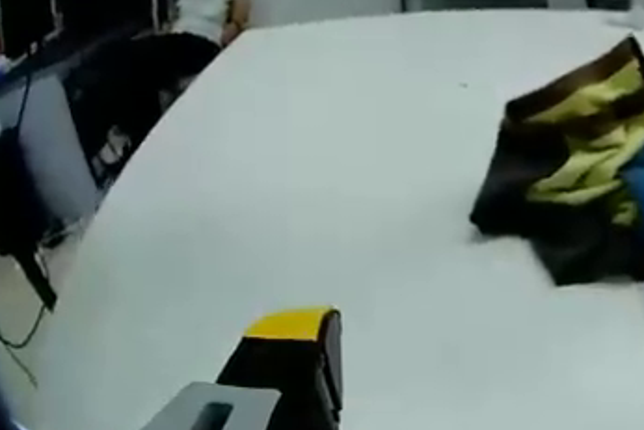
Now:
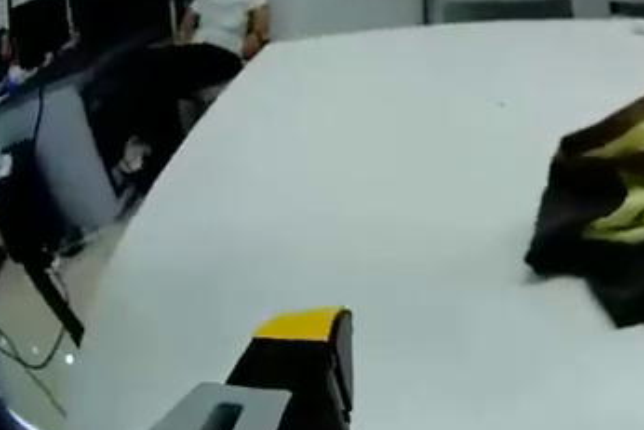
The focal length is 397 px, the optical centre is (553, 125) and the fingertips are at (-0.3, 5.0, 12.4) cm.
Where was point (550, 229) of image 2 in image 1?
[495, 189]
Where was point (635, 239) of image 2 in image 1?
[577, 200]
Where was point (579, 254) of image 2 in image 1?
[524, 215]
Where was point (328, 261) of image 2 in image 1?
[292, 232]
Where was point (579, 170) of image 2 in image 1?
[526, 136]
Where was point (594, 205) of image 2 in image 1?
[537, 167]
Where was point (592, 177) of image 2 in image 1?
[539, 142]
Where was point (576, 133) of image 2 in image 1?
[520, 98]
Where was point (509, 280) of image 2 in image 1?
[455, 239]
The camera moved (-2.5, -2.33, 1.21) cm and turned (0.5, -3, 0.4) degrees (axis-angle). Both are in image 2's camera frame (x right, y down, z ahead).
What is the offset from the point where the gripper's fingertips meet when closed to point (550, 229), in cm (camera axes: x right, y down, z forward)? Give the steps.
Match in image 1: (495, 189)
Lens distortion: small
With the camera's turn undone = (495, 189) rotated by (-0.5, 3, -0.4) degrees = (516, 192)
Shift in y = 192 − 229 = -37 px
Pixels from centre = 192 − 125 = 67 px
Depth = (focal length × move down − pixels from centre × move ahead) / shift = (397 × (-2.33) − 67 × 1.21) / (-37) = (-925.01 − 81.07) / (-37) = -1006.08 / (-37) = 27.2 cm
Right of the camera = (x − centre x) × depth / focal length = (550 − 553) × 27.2 / 397 = -0.2 cm
Down from the camera = (y − centre y) × depth / focal length = (229 − 125) × 27.2 / 397 = 7.1 cm
Offset = (right, down, depth) − fingertips = (-0.2, 7.1, 27.2) − (-0.3, 5.0, 12.4) = (0.1, 2.1, 14.8) cm
Would closing now pinch that exact spot? no
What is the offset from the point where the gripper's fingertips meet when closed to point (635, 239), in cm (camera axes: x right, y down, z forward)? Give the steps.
Match in image 1: (577, 200)
Lens distortion: too large to triangulate
Depth by eye ≈ 26.8 cm
Right of the camera ≈ 5.8 cm
Down from the camera ≈ 8.0 cm
Offset = (right, down, depth) − fingertips = (5.8, 8.0, 26.8) − (-0.3, 5.0, 12.4) = (6.1, 3.0, 14.4) cm
Would closing now pinch that exact spot? no
